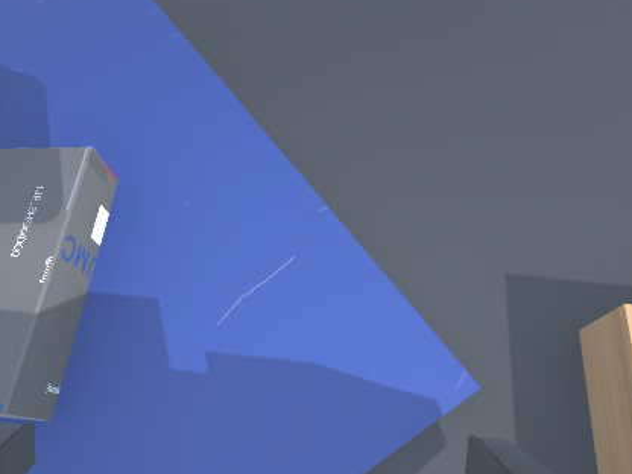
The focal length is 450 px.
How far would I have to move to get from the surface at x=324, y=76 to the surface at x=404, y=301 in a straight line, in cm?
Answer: I get 9.9 centimeters.
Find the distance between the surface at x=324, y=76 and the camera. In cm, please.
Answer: It's roughly 18.4 centimeters from the lens.
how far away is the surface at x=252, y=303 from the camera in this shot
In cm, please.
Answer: The surface at x=252, y=303 sits about 14.0 centimeters away.
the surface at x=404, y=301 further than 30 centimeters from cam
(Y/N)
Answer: N.
